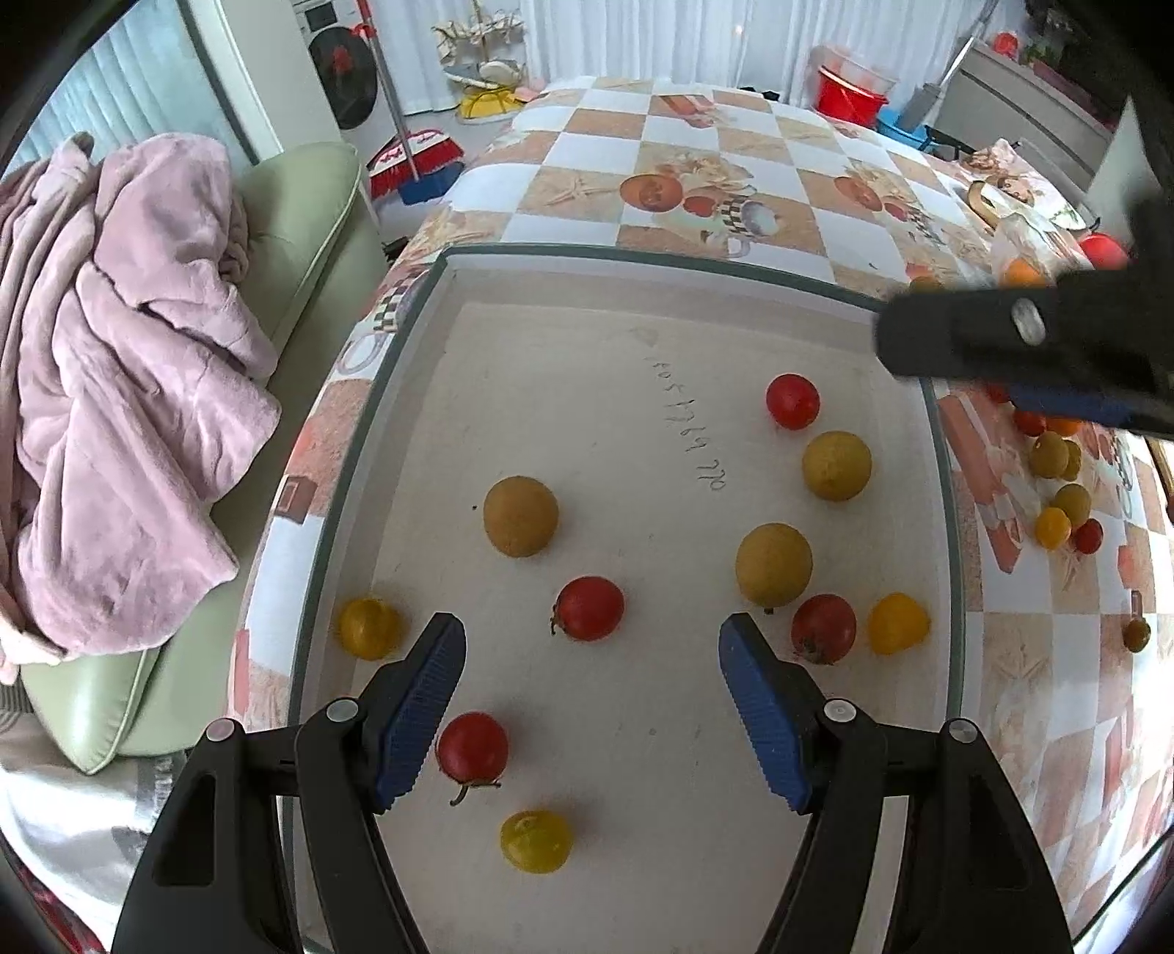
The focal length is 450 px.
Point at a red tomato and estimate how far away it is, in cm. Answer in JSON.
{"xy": [588, 608], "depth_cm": 13.1}
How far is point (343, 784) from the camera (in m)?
0.053
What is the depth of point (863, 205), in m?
0.241
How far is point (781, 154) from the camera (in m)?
0.267
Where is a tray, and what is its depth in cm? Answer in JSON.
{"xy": [433, 293], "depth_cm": 16.8}
